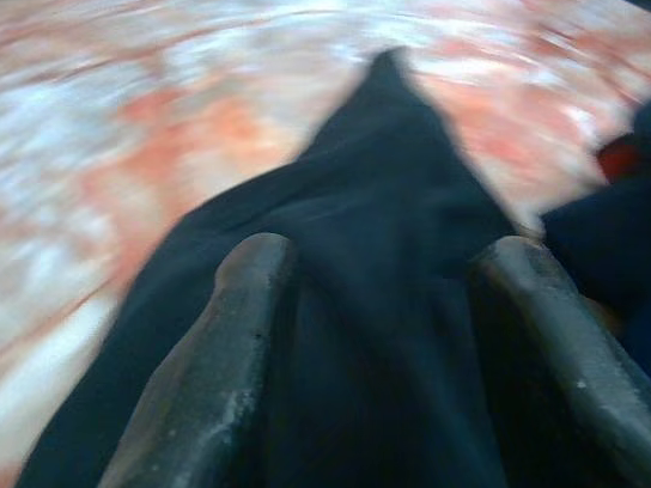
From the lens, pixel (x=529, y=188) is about 25 centimetres away.
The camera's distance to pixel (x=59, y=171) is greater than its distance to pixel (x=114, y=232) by 4 centimetres.
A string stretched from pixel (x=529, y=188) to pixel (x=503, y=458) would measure 20 centimetres.
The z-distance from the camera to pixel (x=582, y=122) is 32 centimetres.
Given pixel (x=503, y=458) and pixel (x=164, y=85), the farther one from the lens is pixel (x=164, y=85).
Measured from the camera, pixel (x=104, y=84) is 37 centimetres away.
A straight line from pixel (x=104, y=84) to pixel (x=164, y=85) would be 5 centimetres long.
